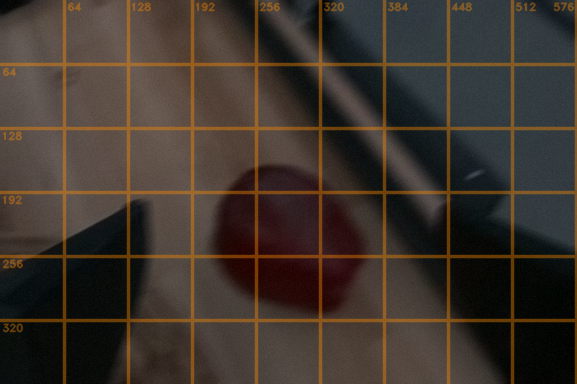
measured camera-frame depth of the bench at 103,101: 37.5 cm.
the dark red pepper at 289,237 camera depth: 22.5 cm.
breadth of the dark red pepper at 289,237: 8.2 cm.
